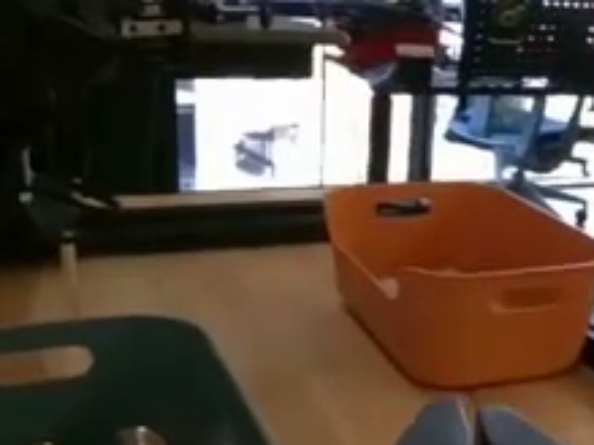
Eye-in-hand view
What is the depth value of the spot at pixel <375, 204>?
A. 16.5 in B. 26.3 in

B

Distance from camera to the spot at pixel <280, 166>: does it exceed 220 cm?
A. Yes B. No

A

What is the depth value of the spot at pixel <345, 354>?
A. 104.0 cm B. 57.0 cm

B

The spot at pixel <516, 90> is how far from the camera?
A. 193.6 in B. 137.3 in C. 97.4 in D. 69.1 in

C

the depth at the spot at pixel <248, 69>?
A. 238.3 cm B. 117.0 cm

B

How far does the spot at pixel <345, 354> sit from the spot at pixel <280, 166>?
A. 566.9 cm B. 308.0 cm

B

